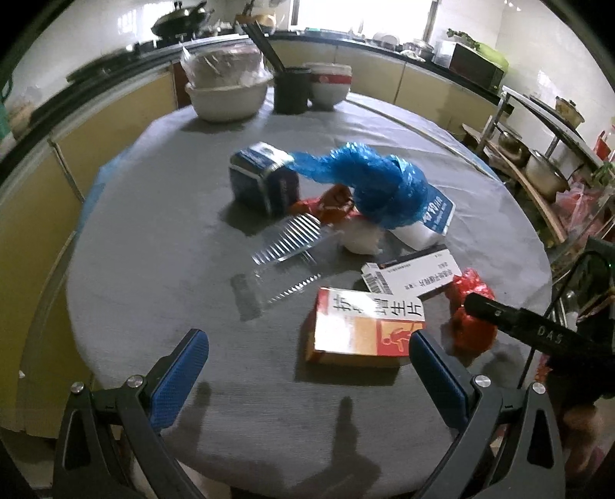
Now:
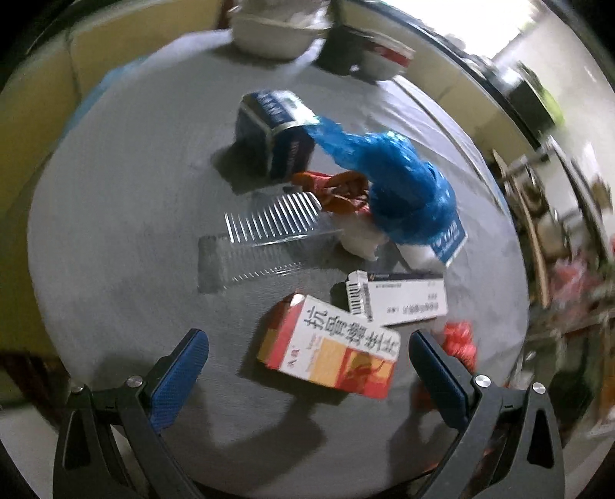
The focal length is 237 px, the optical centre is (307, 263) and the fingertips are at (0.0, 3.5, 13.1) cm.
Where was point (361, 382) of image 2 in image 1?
[399, 344]
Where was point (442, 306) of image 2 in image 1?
[456, 271]
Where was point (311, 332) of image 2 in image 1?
[342, 315]
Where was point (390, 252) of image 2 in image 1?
[394, 243]
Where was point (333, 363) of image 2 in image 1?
[369, 334]
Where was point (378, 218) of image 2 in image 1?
[367, 214]
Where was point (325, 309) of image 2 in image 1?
[348, 294]
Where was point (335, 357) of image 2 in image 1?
[370, 329]
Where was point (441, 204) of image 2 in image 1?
[410, 182]
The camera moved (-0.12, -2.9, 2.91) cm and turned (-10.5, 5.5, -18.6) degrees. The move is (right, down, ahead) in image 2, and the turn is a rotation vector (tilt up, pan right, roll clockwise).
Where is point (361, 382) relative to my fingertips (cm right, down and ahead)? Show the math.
Match in image 1: (399, 344)
Lens distortion: large, but it has little effect on this depth
With the camera's turn undone = (399, 344) rotated by (10.5, -5.5, 18.6) degrees = (349, 316)
Disparity in y = 316 - 382 = -66 px
Pixels from centre = 316 - 263 = 53 px
Depth = (focal length × move down - pixels from centre × move ahead) / disparity = (237 × (-2.9) - 53 × 2.91) / (-66) = (-687.3 - 154.23) / (-66) = -841.53 / (-66) = 12.8 cm
Right of the camera ≈ 3.3 cm
Down from the camera ≈ 7.2 cm
Offset = (right, down, depth) - fingertips = (3.3, 7.2, 12.8) - (0.0, 3.5, 13.1) = (3.3, 3.7, -0.3) cm
If I closed now, would that point be between the fingertips? no
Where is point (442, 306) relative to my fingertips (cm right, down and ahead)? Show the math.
Match in image 1: (456, 271)
Lens distortion: too large to triangulate
Depth ≈ 20.9 cm
Right of the camera ≈ 13.8 cm
Down from the camera ≈ 4.4 cm
Offset = (right, down, depth) - fingertips = (13.8, 4.4, 20.9) - (0.0, 3.5, 13.1) = (13.8, 0.9, 7.8) cm
If I closed now, would that point be between the fingertips? no
